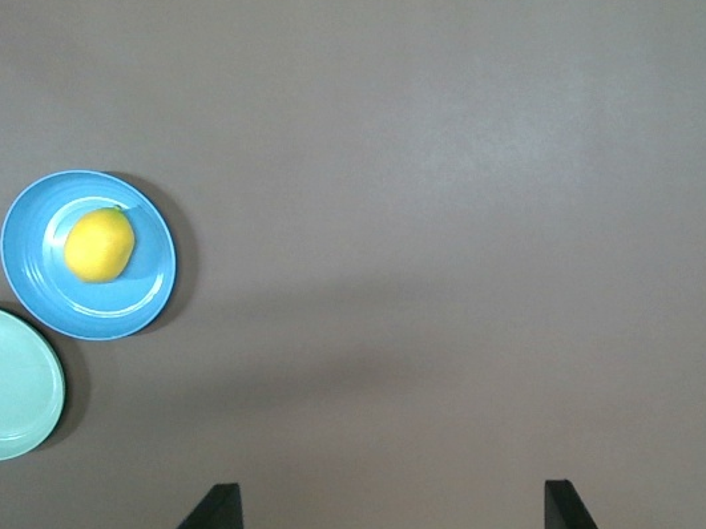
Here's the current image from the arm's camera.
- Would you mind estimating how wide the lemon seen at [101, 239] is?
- Approximately 3.2 in.
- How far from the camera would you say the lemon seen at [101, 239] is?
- Approximately 21.7 in.
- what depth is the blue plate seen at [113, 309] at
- Approximately 24.3 in.
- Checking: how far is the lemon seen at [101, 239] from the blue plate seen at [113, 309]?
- Approximately 4.1 in.
